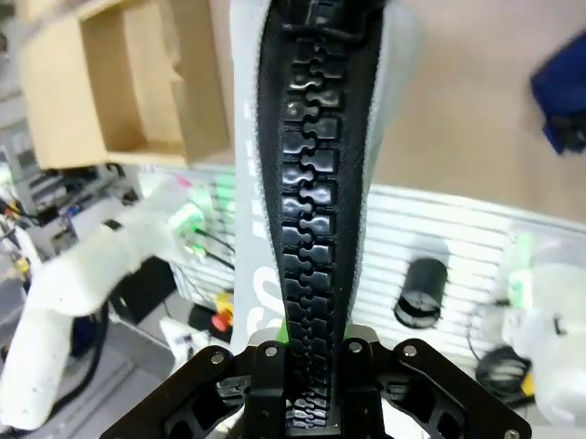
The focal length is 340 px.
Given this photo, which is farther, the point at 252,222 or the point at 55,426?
the point at 55,426

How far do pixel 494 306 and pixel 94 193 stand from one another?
89.88 inches

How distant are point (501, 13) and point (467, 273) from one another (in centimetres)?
42.1

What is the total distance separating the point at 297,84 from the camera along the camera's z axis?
0.07 metres

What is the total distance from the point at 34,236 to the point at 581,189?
2.37 metres

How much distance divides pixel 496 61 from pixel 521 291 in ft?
1.21

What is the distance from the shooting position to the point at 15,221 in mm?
1592

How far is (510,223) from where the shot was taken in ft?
1.47

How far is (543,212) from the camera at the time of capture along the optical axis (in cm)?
30.1

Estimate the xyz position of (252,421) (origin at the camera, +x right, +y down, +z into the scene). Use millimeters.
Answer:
(-11, 53, 78)

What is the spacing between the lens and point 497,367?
49.4 centimetres

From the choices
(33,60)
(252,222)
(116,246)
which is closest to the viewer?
(252,222)

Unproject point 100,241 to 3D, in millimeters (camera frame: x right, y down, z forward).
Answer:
(-368, 41, 579)

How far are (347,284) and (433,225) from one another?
475 millimetres

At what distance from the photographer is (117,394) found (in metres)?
3.07

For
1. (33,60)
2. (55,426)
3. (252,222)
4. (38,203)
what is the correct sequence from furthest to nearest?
1. (55,426)
2. (38,203)
3. (33,60)
4. (252,222)

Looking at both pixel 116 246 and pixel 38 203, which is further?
pixel 38 203

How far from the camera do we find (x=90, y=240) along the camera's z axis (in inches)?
22.52

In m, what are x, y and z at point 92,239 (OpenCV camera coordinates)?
(-0.385, 0.037, 0.577)

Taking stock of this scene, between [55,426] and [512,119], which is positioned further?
[55,426]

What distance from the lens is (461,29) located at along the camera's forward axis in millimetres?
261

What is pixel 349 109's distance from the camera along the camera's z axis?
7.3 centimetres

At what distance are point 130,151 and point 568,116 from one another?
1.896ft
